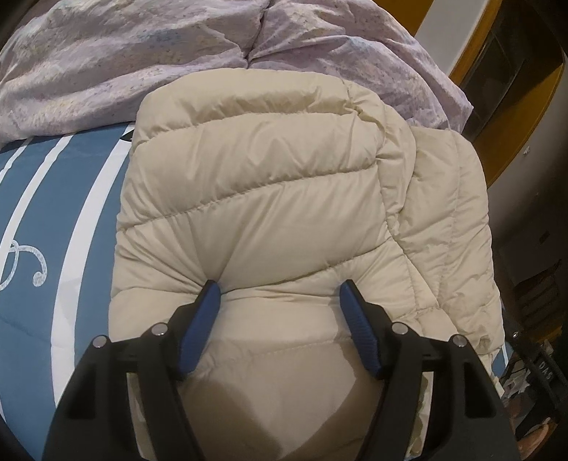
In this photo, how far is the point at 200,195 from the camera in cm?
9.6

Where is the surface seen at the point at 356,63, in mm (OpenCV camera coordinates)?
(115, -262, 265)

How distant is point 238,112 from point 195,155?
3.2cm

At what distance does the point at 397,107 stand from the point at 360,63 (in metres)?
0.105

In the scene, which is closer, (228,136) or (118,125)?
(228,136)

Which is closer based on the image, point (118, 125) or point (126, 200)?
point (126, 200)

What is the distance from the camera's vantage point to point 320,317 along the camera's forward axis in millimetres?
102

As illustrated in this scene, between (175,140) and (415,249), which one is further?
(415,249)

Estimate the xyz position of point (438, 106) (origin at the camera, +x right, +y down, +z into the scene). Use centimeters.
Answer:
(31.0, -24.7, 31.4)

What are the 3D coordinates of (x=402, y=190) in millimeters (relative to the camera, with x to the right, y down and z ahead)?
(73, -25, 122)

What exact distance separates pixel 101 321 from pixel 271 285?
143mm

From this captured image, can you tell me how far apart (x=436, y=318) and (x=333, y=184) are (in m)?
0.100

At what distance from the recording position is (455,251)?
112 mm

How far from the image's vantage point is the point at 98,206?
0.563 ft

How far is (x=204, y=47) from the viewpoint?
23.0 cm

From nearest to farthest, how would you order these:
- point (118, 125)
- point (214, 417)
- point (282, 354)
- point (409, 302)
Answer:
point (214, 417)
point (282, 354)
point (409, 302)
point (118, 125)

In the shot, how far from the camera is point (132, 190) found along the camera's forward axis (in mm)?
93

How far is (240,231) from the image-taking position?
100 mm

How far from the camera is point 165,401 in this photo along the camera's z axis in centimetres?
3.9

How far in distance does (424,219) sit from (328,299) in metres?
0.077

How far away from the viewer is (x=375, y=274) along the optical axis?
4.60 inches

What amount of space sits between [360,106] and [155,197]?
0.420ft

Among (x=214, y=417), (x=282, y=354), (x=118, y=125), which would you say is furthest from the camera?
(x=118, y=125)
